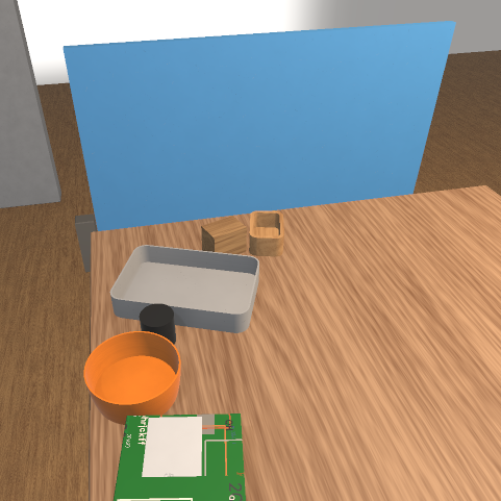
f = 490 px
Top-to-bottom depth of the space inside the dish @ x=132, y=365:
44 mm
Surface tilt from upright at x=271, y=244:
1 degree
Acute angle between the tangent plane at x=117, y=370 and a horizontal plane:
1 degree
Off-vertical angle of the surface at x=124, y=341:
4 degrees
